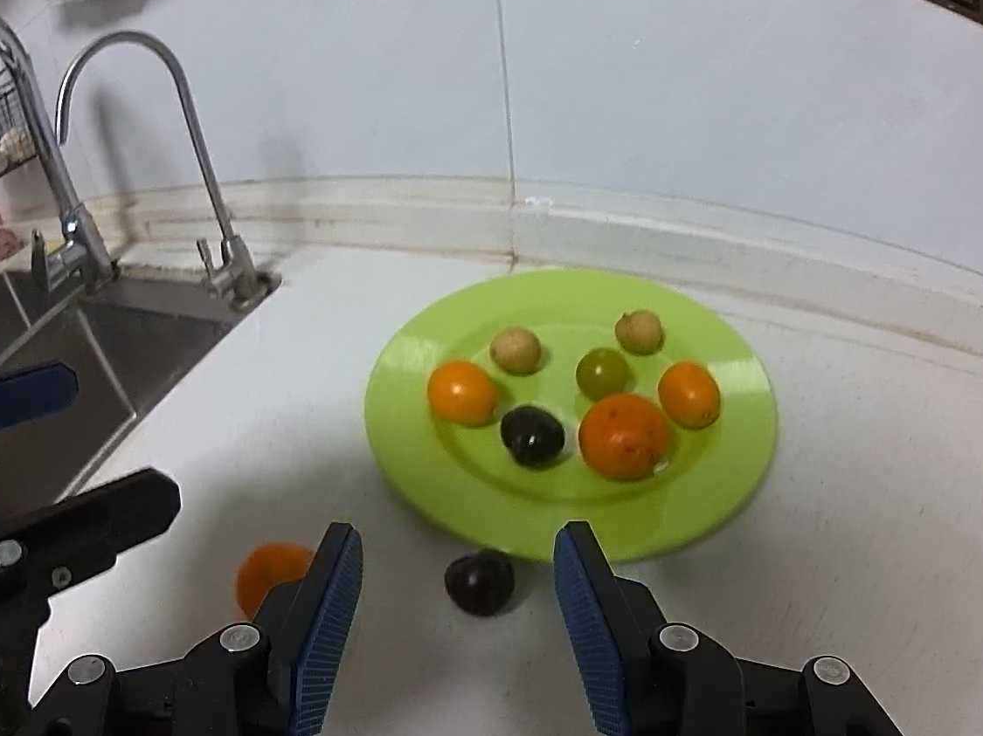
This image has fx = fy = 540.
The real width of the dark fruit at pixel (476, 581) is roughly 2.7 cm.
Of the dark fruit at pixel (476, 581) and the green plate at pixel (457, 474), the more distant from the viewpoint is the green plate.
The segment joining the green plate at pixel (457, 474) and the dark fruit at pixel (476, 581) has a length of 6.3 cm.
